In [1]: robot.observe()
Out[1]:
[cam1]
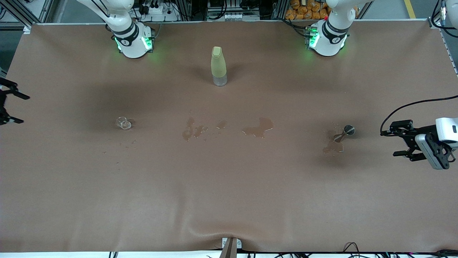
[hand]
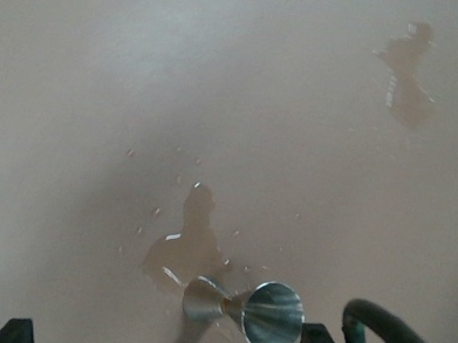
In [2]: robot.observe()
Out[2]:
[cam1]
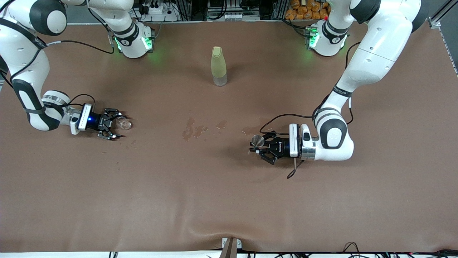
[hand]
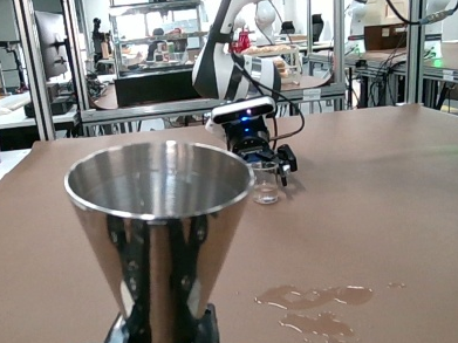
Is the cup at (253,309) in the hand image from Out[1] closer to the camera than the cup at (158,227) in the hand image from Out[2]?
no
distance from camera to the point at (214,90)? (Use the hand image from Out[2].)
917 mm
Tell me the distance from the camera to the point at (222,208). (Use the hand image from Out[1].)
429 mm
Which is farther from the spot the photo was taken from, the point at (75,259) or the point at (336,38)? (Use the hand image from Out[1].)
the point at (336,38)
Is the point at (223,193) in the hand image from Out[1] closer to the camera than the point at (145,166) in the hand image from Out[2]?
no
